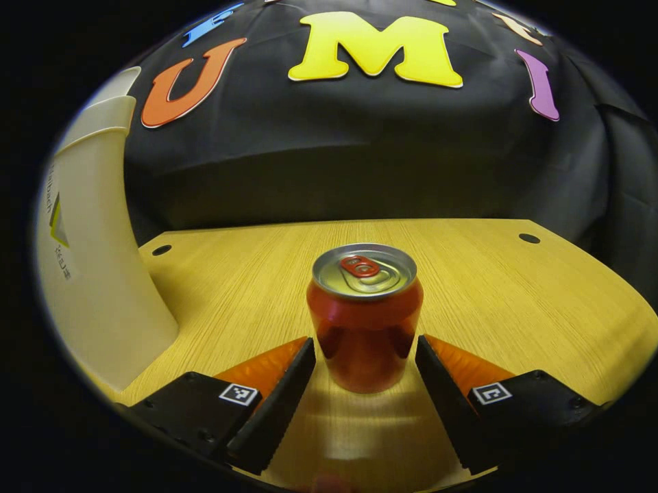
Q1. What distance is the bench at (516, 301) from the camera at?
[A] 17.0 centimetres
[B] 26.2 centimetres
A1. A

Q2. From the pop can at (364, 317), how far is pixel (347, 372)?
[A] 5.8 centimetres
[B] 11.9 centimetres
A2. A

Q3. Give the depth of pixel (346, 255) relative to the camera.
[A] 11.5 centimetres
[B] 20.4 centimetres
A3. A

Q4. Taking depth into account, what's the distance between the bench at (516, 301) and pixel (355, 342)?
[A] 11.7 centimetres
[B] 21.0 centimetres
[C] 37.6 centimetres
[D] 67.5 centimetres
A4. B

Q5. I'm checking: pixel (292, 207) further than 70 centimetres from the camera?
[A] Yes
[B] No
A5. B

